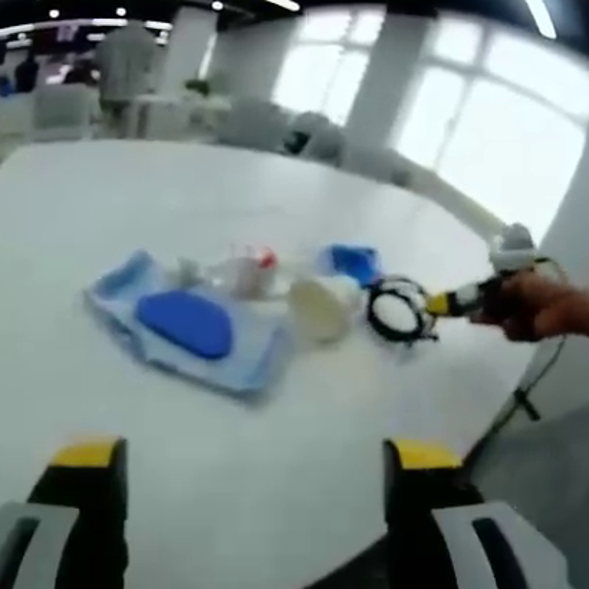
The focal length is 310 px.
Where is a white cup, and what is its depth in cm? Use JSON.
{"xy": [326, 303], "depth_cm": 33.2}
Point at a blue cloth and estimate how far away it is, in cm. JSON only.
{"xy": [249, 368], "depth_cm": 28.6}
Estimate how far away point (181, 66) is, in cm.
367.7
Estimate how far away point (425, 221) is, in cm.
110.8
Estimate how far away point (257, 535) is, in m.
0.18
